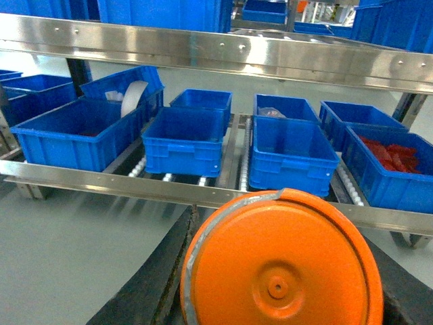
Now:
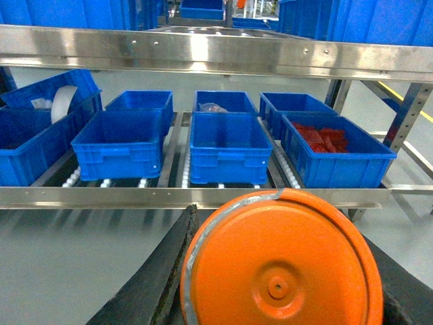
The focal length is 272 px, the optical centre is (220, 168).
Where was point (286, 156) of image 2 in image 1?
[347, 169]
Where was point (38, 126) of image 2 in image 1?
[108, 116]
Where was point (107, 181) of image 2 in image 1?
[169, 175]
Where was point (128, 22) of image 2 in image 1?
[217, 24]
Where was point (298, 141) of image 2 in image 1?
[366, 155]
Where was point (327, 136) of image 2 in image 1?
[395, 153]
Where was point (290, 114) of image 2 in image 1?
[355, 126]
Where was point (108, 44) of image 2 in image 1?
[197, 45]
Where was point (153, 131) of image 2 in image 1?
[215, 130]
